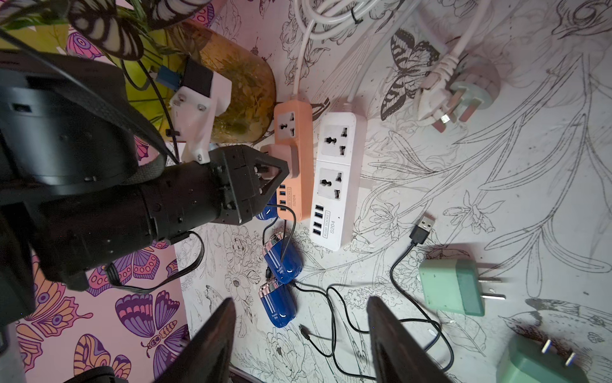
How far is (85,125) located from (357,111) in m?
0.25

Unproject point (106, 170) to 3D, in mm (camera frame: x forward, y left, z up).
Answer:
(129, 116, 10)

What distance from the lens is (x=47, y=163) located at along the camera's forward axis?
0.11m

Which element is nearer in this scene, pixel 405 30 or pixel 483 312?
pixel 483 312

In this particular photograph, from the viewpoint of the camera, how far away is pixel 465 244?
0.695 ft

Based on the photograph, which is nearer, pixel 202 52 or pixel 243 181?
pixel 243 181

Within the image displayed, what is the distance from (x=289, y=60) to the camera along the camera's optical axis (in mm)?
333

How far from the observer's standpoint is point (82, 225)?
5.27 inches

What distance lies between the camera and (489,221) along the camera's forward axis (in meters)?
0.20

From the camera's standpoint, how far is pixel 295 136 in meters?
0.30

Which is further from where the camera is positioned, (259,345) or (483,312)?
(259,345)

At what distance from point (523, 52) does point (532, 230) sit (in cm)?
13.9

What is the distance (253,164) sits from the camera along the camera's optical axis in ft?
0.71

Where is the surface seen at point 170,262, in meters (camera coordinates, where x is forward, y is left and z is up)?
(0.759, 0.459, -0.245)

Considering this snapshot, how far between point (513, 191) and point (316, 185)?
7.50 inches

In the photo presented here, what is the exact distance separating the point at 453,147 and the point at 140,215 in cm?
27.9

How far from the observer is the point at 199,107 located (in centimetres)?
20.4

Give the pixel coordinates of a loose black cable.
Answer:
[348, 319]
